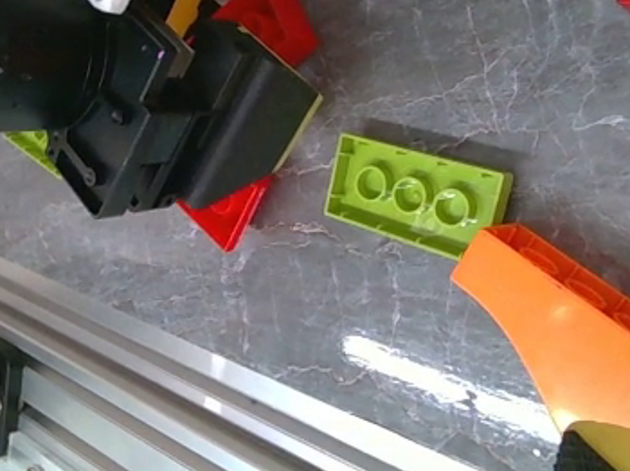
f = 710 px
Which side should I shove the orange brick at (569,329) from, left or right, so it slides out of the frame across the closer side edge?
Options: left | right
left
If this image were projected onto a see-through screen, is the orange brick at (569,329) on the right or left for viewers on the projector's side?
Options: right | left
right
